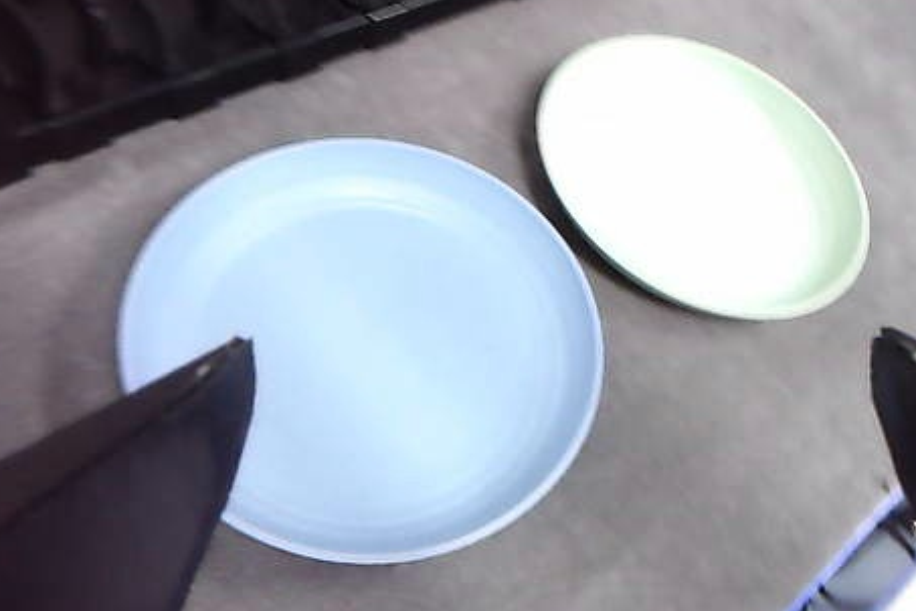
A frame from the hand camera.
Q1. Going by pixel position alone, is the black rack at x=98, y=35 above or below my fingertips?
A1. In the 2D image, the black rack at x=98, y=35 is above the fingertips.

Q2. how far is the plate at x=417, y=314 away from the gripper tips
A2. Distance is 29.8 cm.

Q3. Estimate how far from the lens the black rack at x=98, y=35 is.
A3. 38.9 cm from the camera.

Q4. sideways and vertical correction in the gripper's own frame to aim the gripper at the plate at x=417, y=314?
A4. It's 6.8 cm to the left and 13.4 cm down in the gripper's frame.

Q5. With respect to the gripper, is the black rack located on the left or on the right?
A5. My answer: left.

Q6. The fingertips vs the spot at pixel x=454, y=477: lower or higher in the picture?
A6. The fingertips are higher in the picture.

